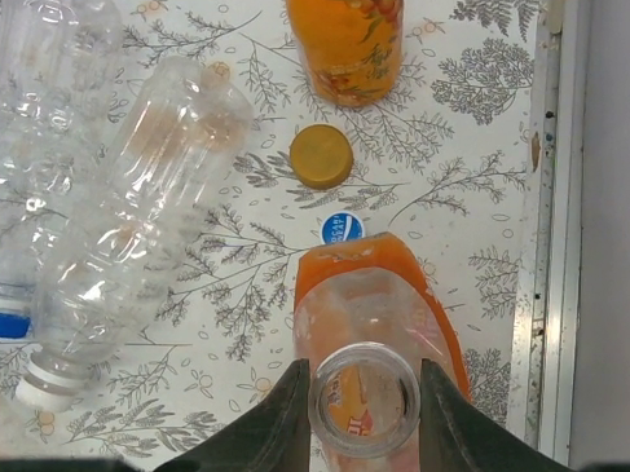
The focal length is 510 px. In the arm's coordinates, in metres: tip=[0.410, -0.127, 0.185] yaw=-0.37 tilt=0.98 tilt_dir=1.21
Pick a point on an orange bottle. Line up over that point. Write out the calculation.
Orange bottle: at (346, 30)
Where the gripper would land: (369, 372)
Error right in the picture ≈ -0.015 m
Error up in the picture ≈ 0.169 m
Picture right, in the arm's axes = (cos(yaw), sin(yaw)) = (cos(-0.37), sin(-0.37)) = (0.932, -0.362)
Picture up, in the arm's axes = (-sin(yaw), cos(yaw)) = (0.362, 0.932)
Move = error right * picture right + error up * picture up = -0.015 * (0.932, -0.362) + 0.169 * (0.362, 0.932) = (0.047, 0.163) m
Goal = tip + move = (0.410, -0.127) + (0.047, 0.163) = (0.457, 0.036) m
Length of the move = sqrt(0.047^2 + 0.163^2) = 0.170 m
Already lined up (within 0.02 m)? 0.170 >= 0.02, so no
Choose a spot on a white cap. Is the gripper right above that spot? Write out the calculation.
White cap: at (30, 395)
Where the gripper would land: (369, 372)
Error right in the picture ≈ -0.191 m
Error up in the picture ≈ -0.016 m
Picture right, in the arm's axes = (cos(yaw), sin(yaw)) = (cos(-0.37), sin(-0.37)) = (0.932, -0.362)
Picture up, in the arm's axes = (-sin(yaw), cos(yaw)) = (0.362, 0.932)
Move = error right * picture right + error up * picture up = -0.191 * (0.932, -0.362) + (-0.016) * (0.362, 0.932) = (-0.184, 0.054) m
Goal = tip + move = (0.410, -0.127) + (-0.184, 0.054) = (0.226, -0.073) m
Length of the move = sqrt((-0.184)^2 + 0.054^2) = 0.192 m
Lined up (within 0.02 m)? 0.192 >= 0.02, so no
